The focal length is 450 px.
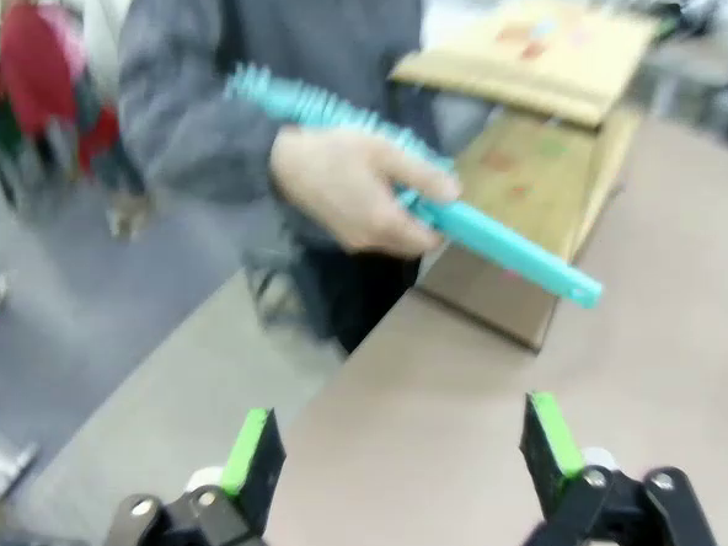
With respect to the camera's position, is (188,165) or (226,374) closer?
(188,165)

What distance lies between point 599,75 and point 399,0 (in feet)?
1.138

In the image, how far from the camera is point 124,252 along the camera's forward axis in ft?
6.894

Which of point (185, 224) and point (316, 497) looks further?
point (185, 224)

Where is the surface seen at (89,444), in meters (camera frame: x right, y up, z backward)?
(-1.119, -0.692, -1.479)

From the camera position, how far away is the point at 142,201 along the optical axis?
2.320m

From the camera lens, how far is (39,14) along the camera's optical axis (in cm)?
130.2

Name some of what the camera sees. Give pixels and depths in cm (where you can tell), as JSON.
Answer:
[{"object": "shelf", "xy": [526, 134], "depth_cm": 59.3}, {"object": "duster", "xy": [513, 252]}]

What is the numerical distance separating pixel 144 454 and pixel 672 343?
1672 millimetres

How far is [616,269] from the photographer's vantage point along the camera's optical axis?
616 millimetres

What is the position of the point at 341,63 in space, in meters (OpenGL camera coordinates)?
(-0.031, 0.281, -0.555)

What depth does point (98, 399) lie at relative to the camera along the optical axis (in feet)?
5.208

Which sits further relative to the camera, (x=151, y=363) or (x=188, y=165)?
(x=151, y=363)

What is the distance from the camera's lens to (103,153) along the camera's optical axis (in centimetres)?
200.0

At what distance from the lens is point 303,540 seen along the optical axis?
43.7 centimetres

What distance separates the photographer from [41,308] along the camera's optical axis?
1.954 meters

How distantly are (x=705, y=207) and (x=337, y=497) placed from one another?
815 mm

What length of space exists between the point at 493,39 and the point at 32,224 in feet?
10.473
